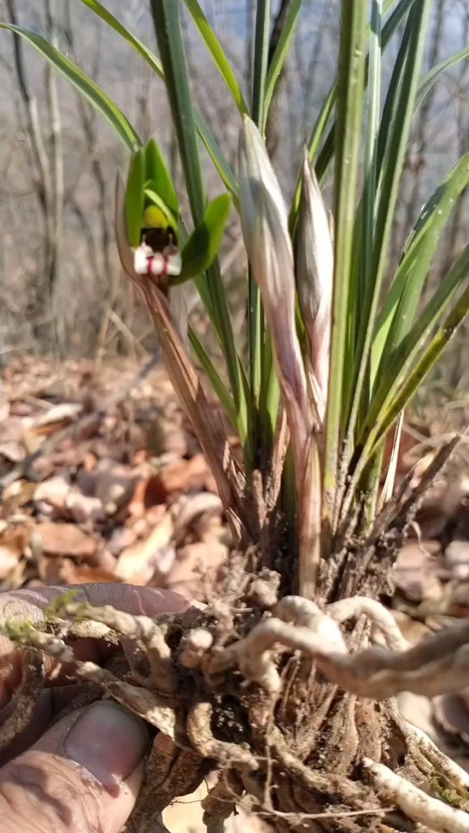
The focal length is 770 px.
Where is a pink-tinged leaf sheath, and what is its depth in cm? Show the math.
Location: (279, 317)
Endpoints: (245, 116), (312, 590)
Span in pixels = √((312 − 245)² + (590 − 116)²) = 479 px
Actual span ≈ 9.8 cm
Distance = focal length × actual span ÷ span in pixels = 770 × 9.8 ÷ 479 = 15.8 cm
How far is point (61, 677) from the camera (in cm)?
22.4
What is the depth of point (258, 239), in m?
0.155
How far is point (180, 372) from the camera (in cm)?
18.1
